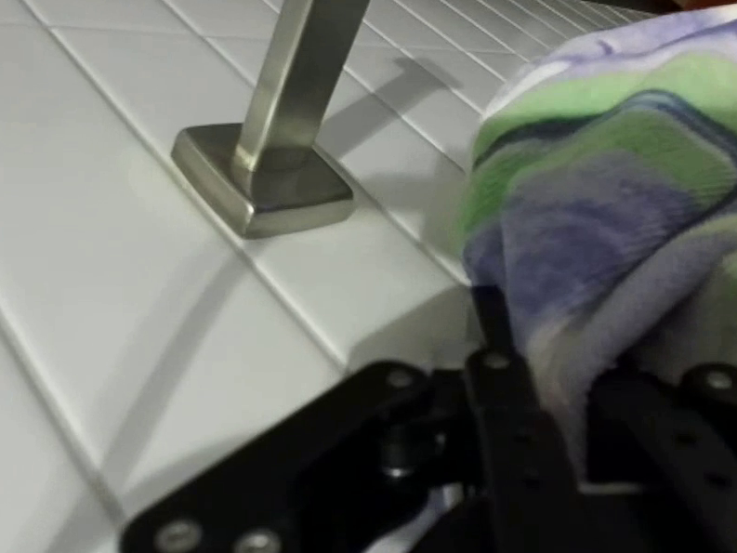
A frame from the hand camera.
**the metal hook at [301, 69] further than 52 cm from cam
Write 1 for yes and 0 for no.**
0

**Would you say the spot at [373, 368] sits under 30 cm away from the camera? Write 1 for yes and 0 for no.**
1

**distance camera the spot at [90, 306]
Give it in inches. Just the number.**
7.3

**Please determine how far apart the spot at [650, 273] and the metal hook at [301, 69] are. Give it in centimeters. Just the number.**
13.2

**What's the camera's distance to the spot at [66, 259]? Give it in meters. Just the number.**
0.195

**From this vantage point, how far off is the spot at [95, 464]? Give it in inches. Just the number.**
6.1

